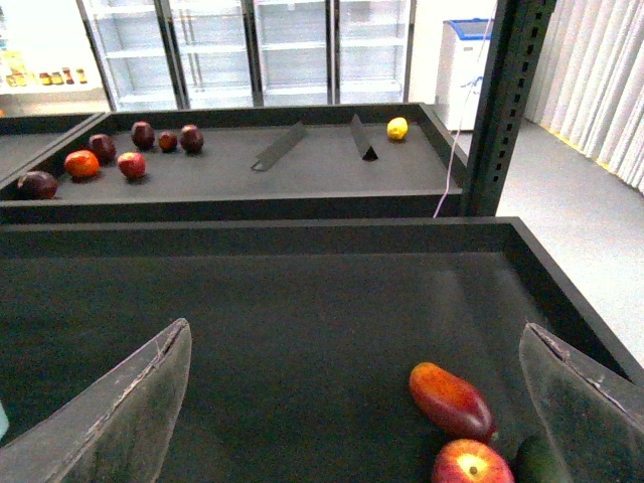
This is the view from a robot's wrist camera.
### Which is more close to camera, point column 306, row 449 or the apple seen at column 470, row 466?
The apple seen at column 470, row 466, by the look of it.

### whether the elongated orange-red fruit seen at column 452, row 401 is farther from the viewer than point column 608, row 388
Yes.

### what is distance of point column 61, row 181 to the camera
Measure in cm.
About 111.0 centimetres from the camera.

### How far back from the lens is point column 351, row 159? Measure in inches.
I'd say 47.6 inches.

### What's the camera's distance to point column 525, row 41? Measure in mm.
Roughly 628 millimetres.

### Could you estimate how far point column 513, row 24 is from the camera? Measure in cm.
Estimated at 63.6 centimetres.

